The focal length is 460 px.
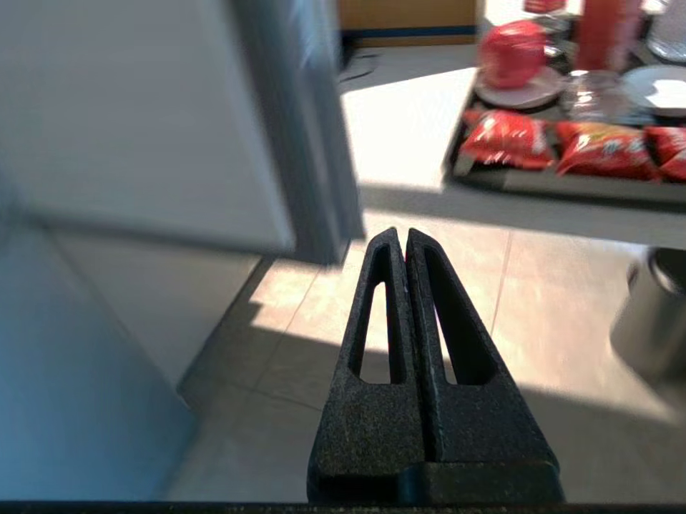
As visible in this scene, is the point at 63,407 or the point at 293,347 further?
the point at 293,347

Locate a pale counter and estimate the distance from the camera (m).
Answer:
(405, 136), 0.543 m

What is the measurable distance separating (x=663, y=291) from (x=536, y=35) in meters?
0.786

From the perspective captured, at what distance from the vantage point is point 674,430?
1.048 metres

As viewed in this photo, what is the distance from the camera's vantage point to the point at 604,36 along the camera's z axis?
1.721ft

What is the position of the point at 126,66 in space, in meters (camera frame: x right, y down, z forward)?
(-0.173, -0.152, 0.374)

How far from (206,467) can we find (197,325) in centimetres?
36.1

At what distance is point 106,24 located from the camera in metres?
0.351

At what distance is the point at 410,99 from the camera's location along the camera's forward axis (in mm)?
601

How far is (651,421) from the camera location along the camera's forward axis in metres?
1.071

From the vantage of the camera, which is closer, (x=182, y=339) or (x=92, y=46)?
(x=92, y=46)

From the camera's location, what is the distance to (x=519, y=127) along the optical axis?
45.5 centimetres

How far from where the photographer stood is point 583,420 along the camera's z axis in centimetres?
109.5

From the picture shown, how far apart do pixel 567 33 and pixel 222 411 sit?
1.163m

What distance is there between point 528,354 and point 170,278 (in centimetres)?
96.1

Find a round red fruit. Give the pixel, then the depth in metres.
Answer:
(513, 44), 0.533 metres

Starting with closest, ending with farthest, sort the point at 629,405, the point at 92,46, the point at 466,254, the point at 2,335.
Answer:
the point at 92,46, the point at 2,335, the point at 629,405, the point at 466,254

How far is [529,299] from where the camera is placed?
4.498ft

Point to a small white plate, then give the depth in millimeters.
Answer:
(520, 91), 551 millimeters

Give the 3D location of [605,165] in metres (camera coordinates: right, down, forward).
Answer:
(0.241, -0.084, 0.410)
